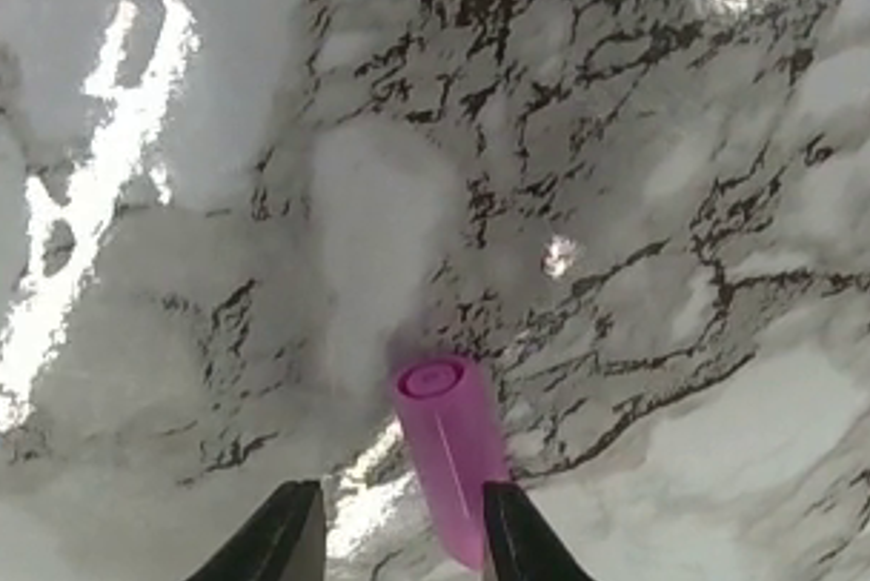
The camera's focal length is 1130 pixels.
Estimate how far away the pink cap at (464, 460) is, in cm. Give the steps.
True span ≈ 1.2 cm
Opposite edges: (417, 472), (503, 451)
Apparent span = sqrt((503 - 417)^2 + (472 - 451)^2) = 89 px
Depth = focal length * true span / apparent span = 1130 * 1.2 / 89 = 15.2 cm
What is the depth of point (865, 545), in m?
0.180
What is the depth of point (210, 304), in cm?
14.9
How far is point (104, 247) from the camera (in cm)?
14.3
